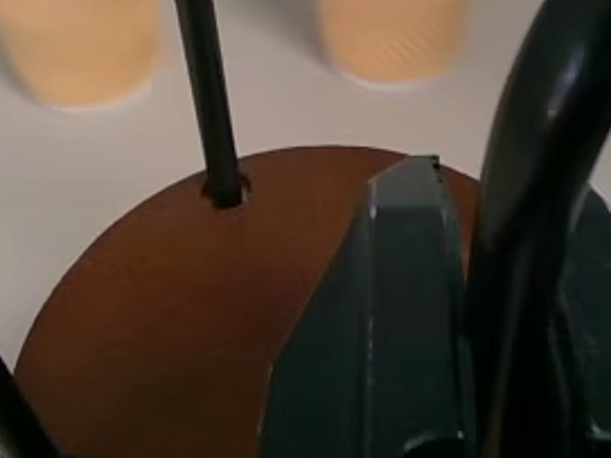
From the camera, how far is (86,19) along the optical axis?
0.312 metres

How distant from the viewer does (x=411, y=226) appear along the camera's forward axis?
7.5 centimetres

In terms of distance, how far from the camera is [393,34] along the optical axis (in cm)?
31.8

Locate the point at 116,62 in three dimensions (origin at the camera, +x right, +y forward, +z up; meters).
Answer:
(-0.070, 0.333, 0.063)

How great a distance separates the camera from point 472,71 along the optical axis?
0.346 m

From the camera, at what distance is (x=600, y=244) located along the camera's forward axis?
7.2 cm

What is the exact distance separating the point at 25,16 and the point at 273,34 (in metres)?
0.103

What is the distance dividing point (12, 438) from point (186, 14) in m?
0.060

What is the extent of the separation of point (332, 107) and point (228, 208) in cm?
19.5

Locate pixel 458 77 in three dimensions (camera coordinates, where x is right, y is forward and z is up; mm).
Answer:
(60, 344, 60)

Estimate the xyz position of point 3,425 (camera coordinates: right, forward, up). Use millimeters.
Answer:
(-35, 108, -22)

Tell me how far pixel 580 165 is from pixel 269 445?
0.028 m

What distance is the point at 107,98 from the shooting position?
0.344 meters

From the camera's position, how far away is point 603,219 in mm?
75

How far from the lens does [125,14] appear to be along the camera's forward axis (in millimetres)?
318

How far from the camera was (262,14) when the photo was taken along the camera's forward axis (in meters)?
0.374
